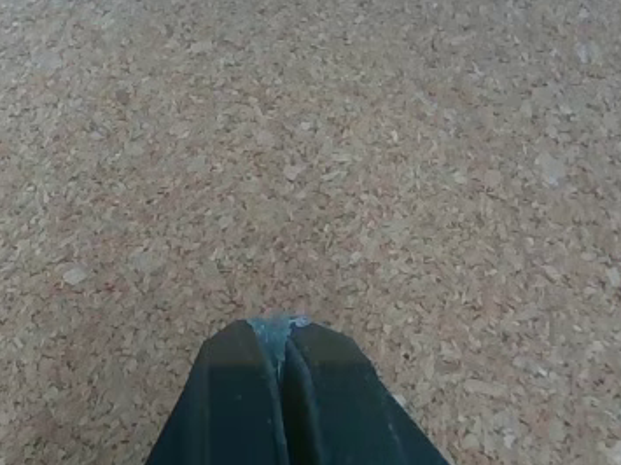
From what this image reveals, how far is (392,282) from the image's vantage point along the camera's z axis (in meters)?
0.116

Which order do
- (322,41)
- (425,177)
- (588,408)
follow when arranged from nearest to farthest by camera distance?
(588,408), (425,177), (322,41)

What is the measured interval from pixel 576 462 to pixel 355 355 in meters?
0.039

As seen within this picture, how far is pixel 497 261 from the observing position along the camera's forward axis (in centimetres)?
12.1

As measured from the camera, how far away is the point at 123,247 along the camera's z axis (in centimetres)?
11.5

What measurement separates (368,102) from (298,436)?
0.081 m

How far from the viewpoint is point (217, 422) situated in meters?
0.073

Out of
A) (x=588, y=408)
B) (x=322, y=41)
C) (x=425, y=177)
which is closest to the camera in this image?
(x=588, y=408)

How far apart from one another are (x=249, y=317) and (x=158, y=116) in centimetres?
4.8

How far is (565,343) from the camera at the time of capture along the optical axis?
11.3 cm

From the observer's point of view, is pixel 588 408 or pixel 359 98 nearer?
pixel 588 408

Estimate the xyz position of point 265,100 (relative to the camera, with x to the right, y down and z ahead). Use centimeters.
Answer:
(-0.9, -2.6, 13.9)

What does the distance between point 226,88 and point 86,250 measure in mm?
46

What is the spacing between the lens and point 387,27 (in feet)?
0.509

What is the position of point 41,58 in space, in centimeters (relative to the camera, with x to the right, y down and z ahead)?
(-5.6, -3.7, 14.1)

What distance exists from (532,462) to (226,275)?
0.176 feet

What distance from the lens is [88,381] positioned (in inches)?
3.96

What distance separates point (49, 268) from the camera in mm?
112

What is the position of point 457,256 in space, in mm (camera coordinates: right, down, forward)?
(24, 4, 121)

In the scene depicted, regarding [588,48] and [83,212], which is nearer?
[83,212]

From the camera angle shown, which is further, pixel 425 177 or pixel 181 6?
pixel 181 6

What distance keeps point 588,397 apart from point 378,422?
0.048 meters

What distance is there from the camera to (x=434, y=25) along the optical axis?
0.156m
